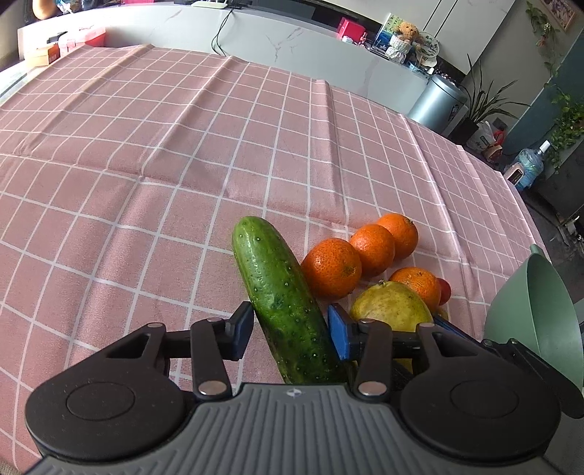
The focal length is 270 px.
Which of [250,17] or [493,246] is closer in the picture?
[493,246]

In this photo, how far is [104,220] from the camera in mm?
179

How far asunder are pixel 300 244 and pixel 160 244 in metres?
0.112

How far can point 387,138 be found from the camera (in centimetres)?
39.2

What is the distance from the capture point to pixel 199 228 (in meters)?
0.204

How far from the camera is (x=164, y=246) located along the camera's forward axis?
0.187 meters

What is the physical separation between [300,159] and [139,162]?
16.9cm

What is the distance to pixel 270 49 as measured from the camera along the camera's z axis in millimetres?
1273

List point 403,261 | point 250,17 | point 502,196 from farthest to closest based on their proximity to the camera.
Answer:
point 250,17, point 502,196, point 403,261

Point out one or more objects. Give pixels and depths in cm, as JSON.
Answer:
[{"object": "pink cloth", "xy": [145, 145], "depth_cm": 23.1}, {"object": "cucumber", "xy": [281, 296], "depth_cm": 13.9}]

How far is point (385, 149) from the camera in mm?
370

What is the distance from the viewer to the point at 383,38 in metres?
1.322

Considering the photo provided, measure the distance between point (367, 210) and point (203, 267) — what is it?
0.172 meters

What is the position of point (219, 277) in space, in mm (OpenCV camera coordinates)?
(-52, 24, 188)

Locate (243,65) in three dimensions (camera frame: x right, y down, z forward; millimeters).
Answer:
(-87, -314, 398)

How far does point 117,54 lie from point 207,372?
1.833 feet

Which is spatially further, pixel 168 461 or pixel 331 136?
pixel 331 136

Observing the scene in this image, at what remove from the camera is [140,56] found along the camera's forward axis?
33.9 centimetres
